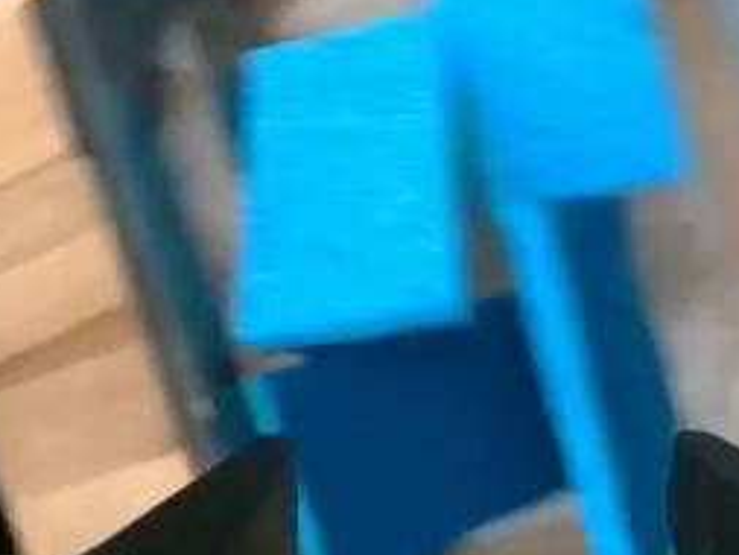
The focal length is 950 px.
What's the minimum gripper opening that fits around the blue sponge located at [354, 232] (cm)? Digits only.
6
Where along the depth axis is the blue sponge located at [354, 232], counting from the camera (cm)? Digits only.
26
